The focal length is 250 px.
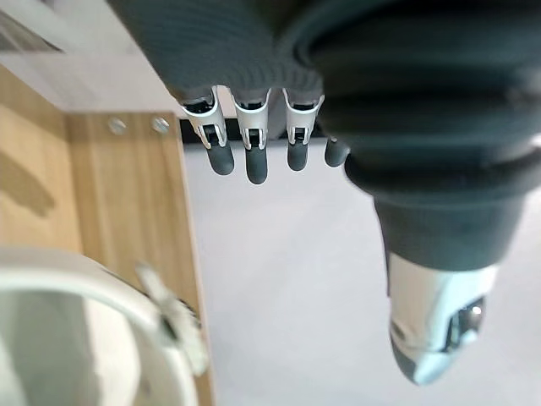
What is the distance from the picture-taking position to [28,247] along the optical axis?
0.291 ft

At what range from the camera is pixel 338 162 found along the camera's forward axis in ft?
0.473

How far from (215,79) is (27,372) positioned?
12.0 cm

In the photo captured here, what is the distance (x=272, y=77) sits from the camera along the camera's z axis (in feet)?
0.201

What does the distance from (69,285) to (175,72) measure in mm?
61

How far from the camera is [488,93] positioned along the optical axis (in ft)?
0.133

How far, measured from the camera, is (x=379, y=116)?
0.048m

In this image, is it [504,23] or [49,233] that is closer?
[504,23]

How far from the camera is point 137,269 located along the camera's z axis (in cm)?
12.3

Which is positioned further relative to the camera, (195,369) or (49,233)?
(49,233)

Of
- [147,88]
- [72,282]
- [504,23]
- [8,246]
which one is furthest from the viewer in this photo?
[147,88]

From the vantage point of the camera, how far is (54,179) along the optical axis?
5.11 inches

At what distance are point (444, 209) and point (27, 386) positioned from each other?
0.144 m

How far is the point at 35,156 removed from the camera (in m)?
0.122

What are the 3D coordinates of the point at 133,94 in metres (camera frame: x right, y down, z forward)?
(-0.091, -0.074, 0.162)

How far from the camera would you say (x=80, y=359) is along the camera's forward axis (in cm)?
9.6

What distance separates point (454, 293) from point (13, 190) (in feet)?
0.549

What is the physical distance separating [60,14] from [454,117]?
0.874 feet

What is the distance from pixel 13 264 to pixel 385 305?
312mm

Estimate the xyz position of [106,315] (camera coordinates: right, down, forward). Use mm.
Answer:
(-65, 40, 97)

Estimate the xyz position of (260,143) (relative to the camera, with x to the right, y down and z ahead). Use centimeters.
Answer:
(-0.9, -3.8, 14.4)

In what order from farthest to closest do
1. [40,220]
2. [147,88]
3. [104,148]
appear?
[147,88] → [104,148] → [40,220]

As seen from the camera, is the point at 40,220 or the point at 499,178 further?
the point at 40,220
